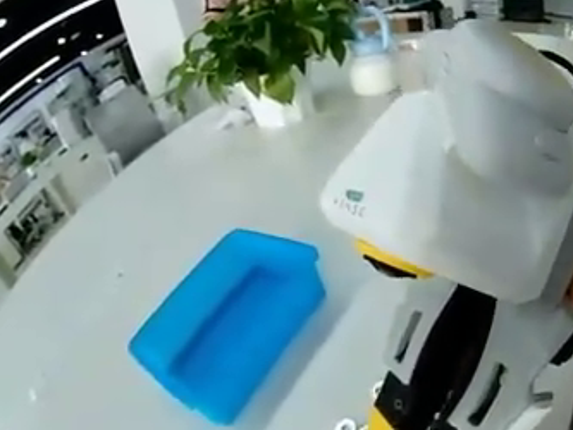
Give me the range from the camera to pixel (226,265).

Depth: 36.5 cm.

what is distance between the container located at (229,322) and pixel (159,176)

roughly 58.5 cm

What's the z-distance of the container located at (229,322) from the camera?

The container located at (229,322) sits about 35.0 cm away.

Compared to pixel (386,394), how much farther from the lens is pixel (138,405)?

by 15.9 cm

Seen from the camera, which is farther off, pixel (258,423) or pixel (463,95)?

Pixel (258,423) lies farther out.

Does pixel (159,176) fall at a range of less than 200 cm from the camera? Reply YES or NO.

YES.

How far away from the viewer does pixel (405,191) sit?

Somewhere near 8.6 cm.

